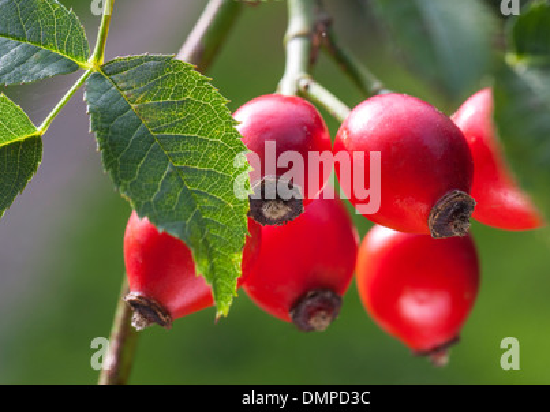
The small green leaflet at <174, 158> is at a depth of 117 millimeters.
